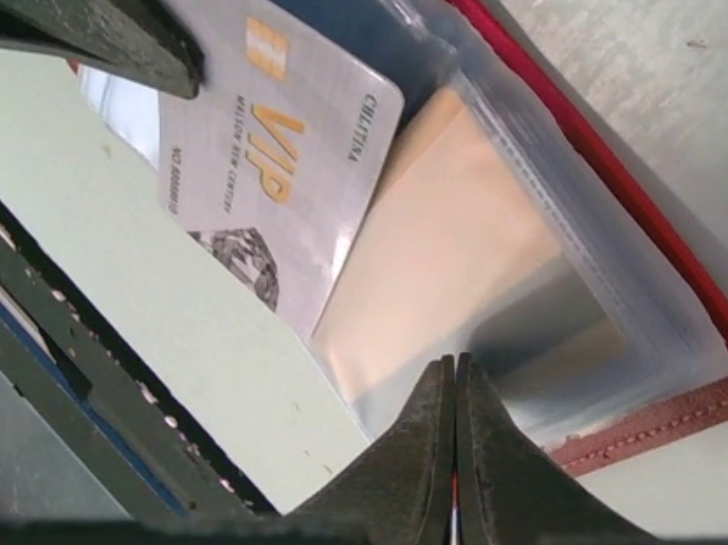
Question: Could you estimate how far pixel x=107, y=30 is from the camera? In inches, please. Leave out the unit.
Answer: 5.8

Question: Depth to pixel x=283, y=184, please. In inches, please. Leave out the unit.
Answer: 6.3

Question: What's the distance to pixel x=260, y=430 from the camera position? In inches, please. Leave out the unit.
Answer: 10.4

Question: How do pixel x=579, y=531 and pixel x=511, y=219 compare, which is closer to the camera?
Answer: pixel x=579, y=531

